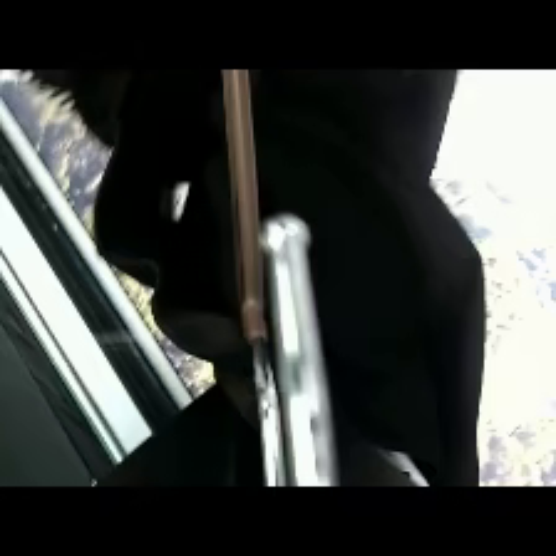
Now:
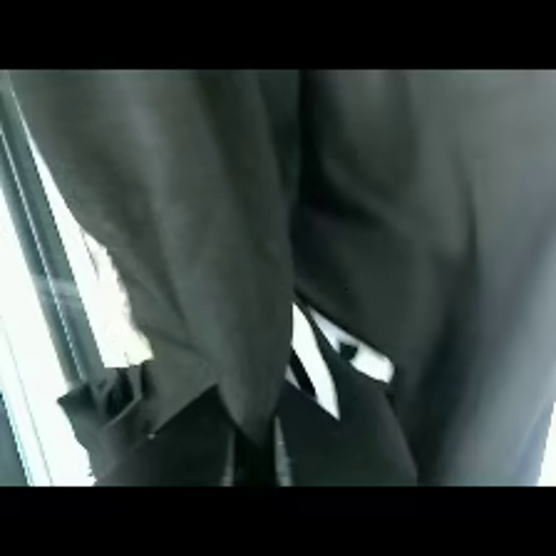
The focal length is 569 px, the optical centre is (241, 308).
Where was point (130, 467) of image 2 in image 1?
on the gripper
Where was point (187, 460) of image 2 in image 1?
on the gripper
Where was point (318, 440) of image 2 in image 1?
on the gripper
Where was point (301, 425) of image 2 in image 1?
on the gripper
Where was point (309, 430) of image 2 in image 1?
on the gripper
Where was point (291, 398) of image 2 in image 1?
on the gripper
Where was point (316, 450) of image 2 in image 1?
on the gripper
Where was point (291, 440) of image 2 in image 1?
on the gripper
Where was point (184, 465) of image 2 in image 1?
on the gripper
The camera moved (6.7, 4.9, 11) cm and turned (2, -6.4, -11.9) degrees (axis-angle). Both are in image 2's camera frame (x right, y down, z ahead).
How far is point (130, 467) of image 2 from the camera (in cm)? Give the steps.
Match in image 1: it moves with the camera, so can't triangulate
Depth ≈ 10.5 cm
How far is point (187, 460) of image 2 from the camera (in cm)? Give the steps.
Match in image 1: it moves with the camera, so can't triangulate
Depth ≈ 10.7 cm
